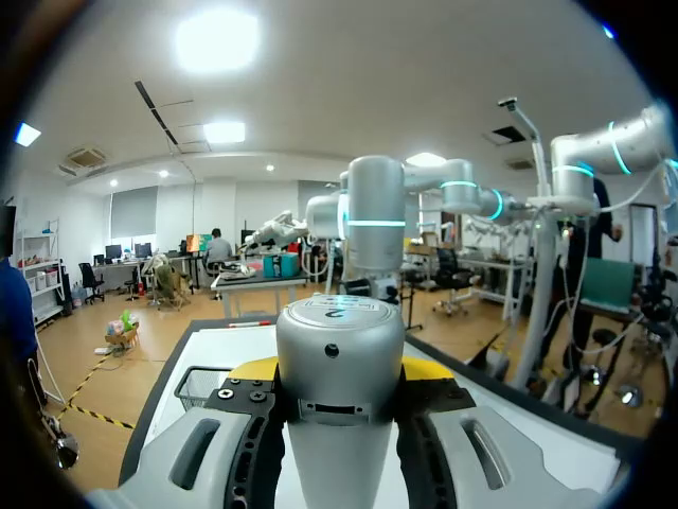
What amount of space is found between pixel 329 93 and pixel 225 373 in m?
2.630

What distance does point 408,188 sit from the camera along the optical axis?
751 mm

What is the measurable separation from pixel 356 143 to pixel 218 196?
10.531ft

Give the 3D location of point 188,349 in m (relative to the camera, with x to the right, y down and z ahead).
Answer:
(-0.416, 0.231, 0.459)

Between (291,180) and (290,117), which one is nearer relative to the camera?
(290,117)

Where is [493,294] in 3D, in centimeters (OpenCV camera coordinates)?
(234.3, 50.0, 295.8)

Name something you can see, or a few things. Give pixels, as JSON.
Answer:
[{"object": "probe", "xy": [339, 360]}]

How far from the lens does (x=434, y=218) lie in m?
5.288

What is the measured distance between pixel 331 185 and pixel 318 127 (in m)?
2.484

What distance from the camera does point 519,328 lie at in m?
2.035

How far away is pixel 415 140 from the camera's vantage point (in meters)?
3.106

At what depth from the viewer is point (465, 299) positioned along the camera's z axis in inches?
129.27

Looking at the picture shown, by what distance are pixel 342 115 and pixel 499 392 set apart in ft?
10.050

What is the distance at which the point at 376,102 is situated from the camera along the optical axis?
83.33 inches

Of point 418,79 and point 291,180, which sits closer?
point 418,79

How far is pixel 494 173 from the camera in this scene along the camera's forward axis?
13.146ft

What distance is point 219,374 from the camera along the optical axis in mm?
257

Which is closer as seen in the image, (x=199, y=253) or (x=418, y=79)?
(x=418, y=79)
